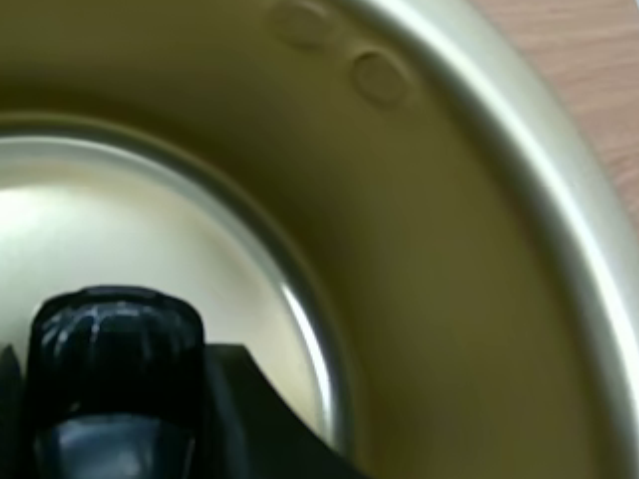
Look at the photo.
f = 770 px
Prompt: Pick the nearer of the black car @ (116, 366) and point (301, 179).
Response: the black car @ (116, 366)

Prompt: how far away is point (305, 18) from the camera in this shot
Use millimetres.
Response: 110 millimetres

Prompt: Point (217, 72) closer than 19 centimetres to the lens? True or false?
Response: true

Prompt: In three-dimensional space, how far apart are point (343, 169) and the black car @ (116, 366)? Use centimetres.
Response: 5 centimetres

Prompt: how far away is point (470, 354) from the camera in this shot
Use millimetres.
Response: 133 millimetres

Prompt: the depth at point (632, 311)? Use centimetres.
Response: 12 centimetres

